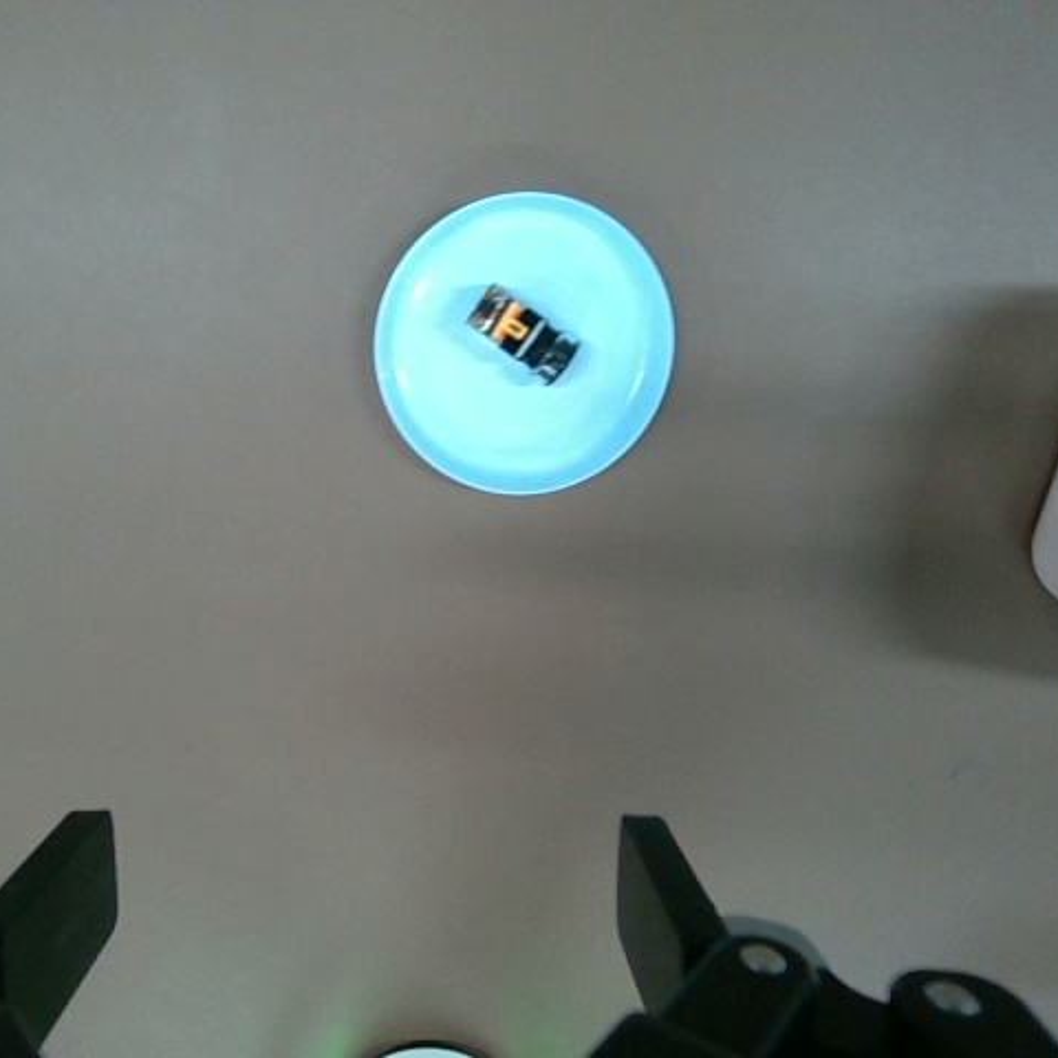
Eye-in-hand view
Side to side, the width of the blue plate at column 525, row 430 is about 18.8 cm.
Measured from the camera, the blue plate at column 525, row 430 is 56.1 cm away.
